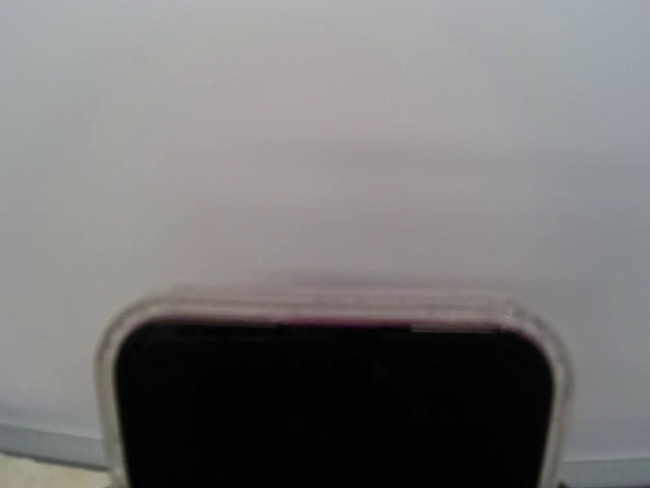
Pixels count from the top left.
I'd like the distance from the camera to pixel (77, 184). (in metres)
roughly 0.217 m
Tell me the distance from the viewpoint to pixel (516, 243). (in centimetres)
roughly 21.7 cm
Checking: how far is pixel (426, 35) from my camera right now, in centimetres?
roughly 17.7 cm
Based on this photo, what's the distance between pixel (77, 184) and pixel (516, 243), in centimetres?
roughly 19.5 cm
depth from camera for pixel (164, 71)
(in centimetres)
roughly 18.9 cm
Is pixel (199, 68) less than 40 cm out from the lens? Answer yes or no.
yes
